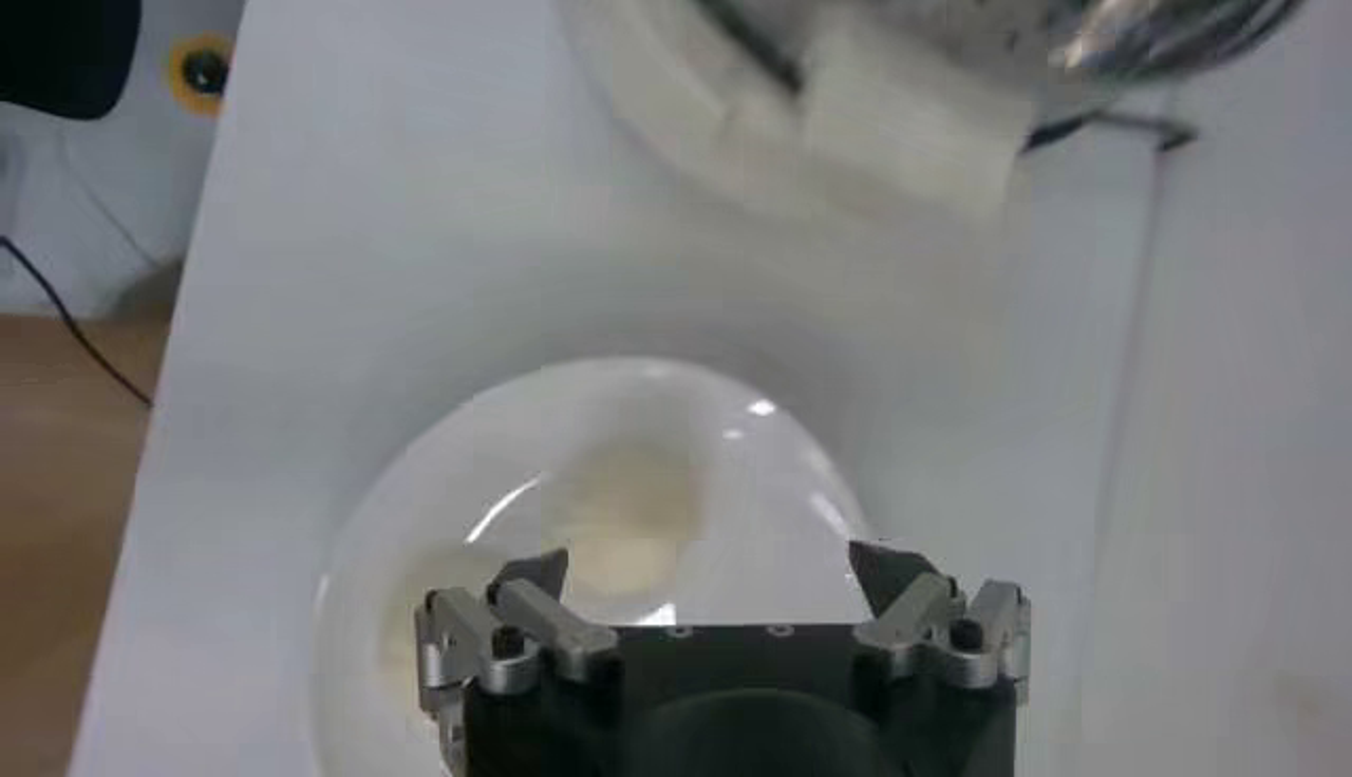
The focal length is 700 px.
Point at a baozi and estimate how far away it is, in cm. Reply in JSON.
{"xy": [624, 518], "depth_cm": 39.2}
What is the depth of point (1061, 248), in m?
0.490
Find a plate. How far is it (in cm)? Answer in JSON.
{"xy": [782, 495], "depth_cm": 40.9}
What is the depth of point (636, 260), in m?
0.398
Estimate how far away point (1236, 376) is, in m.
0.448
